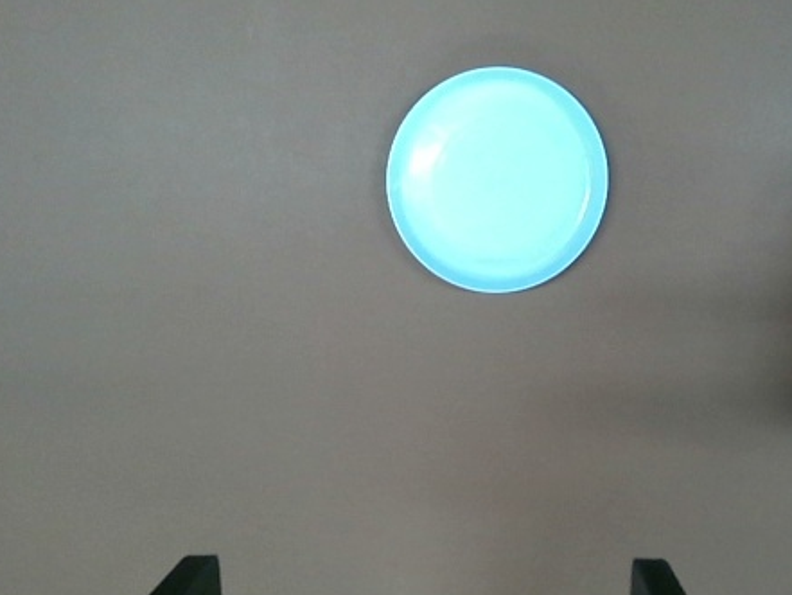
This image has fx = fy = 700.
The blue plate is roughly 18.5 centimetres across.
